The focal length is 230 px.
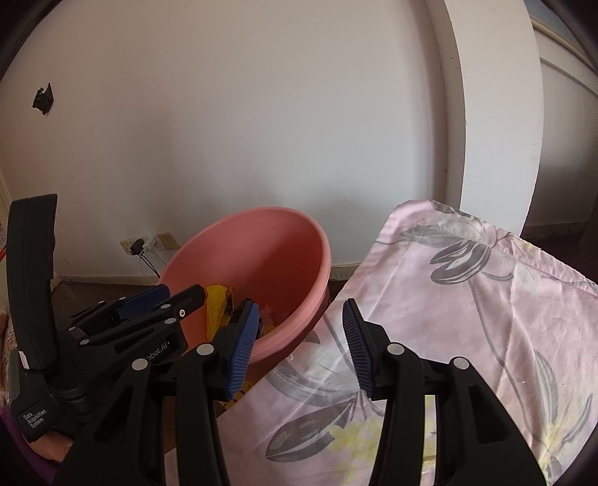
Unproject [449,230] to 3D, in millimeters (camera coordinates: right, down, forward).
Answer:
(180, -19, 238)

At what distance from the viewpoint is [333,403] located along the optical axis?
14.6cm

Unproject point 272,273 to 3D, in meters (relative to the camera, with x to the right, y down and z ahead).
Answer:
(-0.047, 0.044, 0.376)

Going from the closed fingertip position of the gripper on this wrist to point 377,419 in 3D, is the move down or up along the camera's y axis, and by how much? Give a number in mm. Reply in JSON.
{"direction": "down", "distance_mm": 92}

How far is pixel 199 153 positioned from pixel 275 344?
2.046ft

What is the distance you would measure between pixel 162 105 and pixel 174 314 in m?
0.671

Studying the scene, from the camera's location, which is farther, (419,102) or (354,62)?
(419,102)

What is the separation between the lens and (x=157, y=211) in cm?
77.1

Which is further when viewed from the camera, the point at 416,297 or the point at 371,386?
the point at 416,297

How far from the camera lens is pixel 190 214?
760 mm

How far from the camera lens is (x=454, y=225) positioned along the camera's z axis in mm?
237

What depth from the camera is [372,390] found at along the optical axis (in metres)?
0.064

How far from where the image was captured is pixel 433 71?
0.355 m

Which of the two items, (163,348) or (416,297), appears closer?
(163,348)

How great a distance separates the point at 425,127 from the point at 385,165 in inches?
6.17

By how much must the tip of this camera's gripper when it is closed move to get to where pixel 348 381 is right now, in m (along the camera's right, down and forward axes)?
(0.037, 0.070, 0.028)

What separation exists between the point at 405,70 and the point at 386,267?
479 millimetres

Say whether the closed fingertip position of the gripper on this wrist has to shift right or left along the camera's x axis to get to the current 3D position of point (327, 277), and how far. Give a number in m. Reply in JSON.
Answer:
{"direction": "right", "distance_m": 0.023}

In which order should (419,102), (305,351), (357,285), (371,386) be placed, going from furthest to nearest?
(419,102) → (357,285) → (305,351) → (371,386)

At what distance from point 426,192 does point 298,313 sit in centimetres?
57.9

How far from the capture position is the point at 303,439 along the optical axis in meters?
0.128

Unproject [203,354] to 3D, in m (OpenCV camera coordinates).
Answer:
(-0.035, 0.039, 0.072)

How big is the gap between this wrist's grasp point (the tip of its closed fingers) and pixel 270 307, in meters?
0.301

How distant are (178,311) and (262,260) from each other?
23.2 cm

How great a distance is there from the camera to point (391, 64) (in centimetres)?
37.4

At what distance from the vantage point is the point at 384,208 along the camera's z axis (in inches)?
25.28

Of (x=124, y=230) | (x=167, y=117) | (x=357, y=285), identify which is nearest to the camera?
(x=357, y=285)
